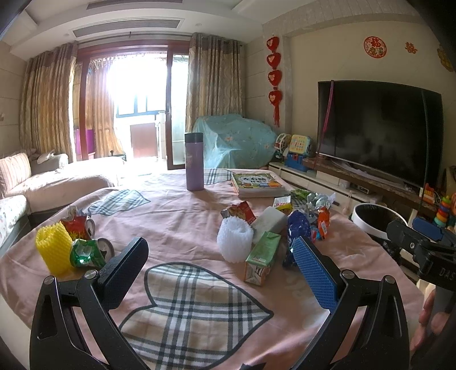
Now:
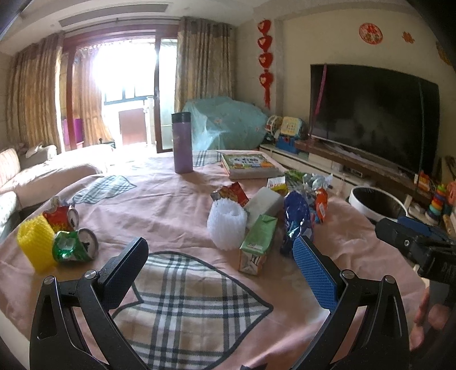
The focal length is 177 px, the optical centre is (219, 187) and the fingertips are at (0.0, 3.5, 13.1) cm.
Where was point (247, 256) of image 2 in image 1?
[252, 268]
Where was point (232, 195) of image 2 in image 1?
[240, 213]
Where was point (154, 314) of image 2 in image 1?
[166, 316]
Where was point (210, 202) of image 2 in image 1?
[220, 219]
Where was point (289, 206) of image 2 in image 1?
[292, 224]
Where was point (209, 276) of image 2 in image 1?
[218, 285]
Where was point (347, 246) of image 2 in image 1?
[346, 260]
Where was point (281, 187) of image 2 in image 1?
[286, 206]
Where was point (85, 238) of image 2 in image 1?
[103, 247]
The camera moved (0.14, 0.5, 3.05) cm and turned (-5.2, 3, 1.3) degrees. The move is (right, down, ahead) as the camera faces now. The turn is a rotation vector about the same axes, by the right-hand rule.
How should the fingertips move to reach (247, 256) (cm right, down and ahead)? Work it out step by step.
Match in image 1: (252, 268)
Lens distortion: small
Corrected for the turn = (252, 268) rotated by (5.2, -3, -1.3) degrees = (243, 248)
Shift in y = 248 - 256 = -8 px, too small to triangulate
Depth: about 20.6 cm
Right of the camera: about 3.5 cm
Down from the camera: about 8.7 cm
From the fingertips = (right, down, depth) - fingertips = (3.5, 8.7, 20.6) - (0.0, 3.5, 13.1) = (3.5, 5.2, 7.5) cm
Between the fingers? no
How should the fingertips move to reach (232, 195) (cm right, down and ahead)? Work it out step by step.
Match in image 1: (240, 213)
Lens distortion: small
Corrected for the turn = (240, 213) rotated by (5.2, -3, -1.3) degrees = (231, 196)
Shift in x = 231 - 232 = -1 px, too small to triangulate
Depth: about 35.3 cm
Right of the camera: about 2.6 cm
Down from the camera: about 1.8 cm
From the fingertips = (right, down, depth) - fingertips = (2.6, 1.8, 35.3) - (0.0, 3.5, 13.1) = (2.6, -1.7, 22.2) cm
Between the fingers? no
